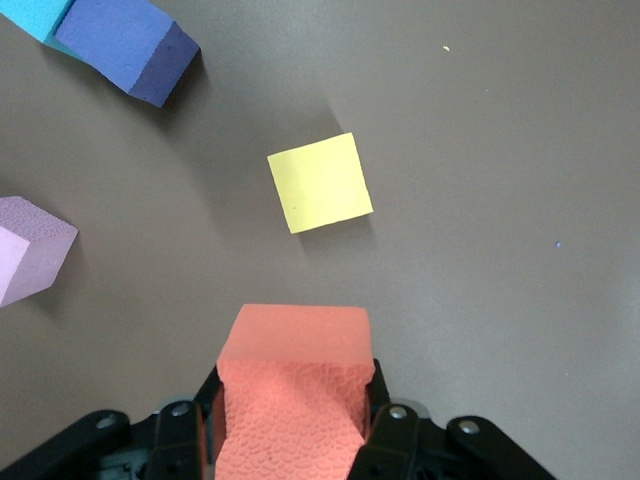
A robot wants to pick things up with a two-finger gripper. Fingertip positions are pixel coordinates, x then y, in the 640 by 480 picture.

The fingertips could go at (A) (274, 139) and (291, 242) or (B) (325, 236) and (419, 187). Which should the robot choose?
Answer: A

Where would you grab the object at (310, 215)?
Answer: [[270, 197], [372, 168]]

